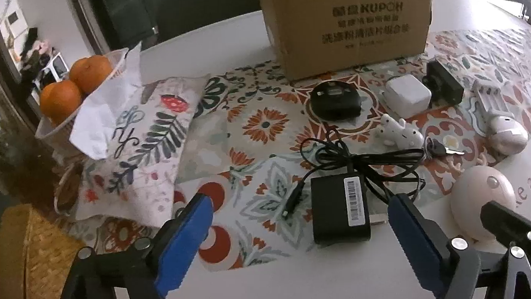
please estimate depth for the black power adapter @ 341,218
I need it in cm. 15.6
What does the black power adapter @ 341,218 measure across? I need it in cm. 4.0
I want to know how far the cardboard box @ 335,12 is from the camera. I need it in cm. 24.8
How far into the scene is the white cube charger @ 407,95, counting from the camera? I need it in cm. 23.4
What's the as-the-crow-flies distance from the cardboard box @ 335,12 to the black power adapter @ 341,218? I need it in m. 0.222
